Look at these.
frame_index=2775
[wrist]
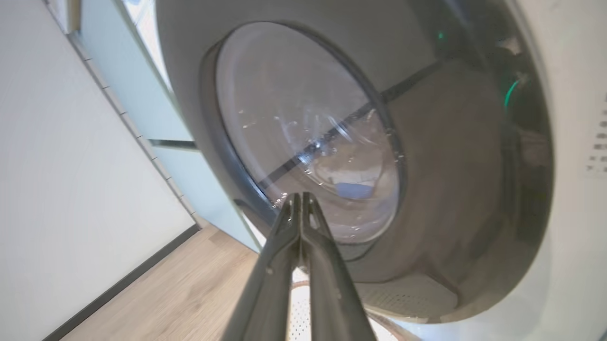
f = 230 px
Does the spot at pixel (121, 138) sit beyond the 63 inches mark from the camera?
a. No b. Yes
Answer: a. No
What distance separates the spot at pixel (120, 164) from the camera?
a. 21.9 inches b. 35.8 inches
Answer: b. 35.8 inches
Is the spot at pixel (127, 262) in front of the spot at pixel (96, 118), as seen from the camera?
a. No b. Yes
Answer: a. No
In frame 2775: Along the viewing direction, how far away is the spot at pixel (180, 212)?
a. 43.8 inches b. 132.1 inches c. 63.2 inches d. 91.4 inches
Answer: a. 43.8 inches
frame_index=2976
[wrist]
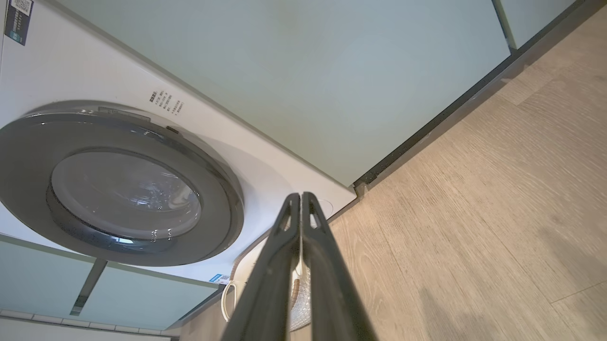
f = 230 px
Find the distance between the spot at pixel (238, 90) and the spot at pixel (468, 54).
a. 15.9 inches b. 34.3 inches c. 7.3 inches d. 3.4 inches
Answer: a. 15.9 inches
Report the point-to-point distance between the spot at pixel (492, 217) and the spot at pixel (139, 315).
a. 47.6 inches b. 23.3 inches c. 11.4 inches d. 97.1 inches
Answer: a. 47.6 inches
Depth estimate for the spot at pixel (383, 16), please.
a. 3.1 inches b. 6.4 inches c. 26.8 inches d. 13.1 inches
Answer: d. 13.1 inches
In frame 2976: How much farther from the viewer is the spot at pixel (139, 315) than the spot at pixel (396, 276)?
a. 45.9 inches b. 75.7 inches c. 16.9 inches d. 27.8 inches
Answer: c. 16.9 inches
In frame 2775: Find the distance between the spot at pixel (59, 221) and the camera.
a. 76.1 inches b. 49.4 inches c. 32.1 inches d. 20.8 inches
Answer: c. 32.1 inches
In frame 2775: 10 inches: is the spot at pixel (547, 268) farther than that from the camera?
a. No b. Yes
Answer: a. No
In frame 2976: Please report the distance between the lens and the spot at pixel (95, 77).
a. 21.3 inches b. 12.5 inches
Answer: b. 12.5 inches
